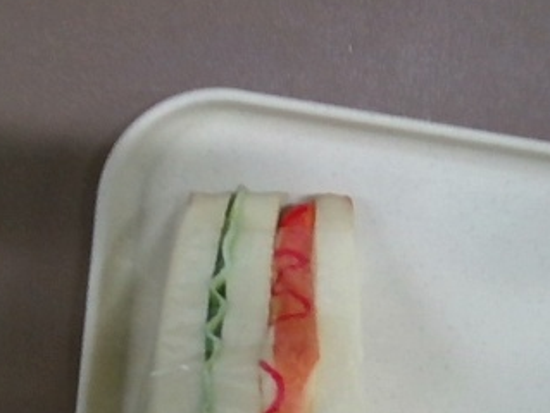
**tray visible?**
Yes

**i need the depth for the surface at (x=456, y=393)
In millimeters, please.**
212

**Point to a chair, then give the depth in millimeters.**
Not in frame

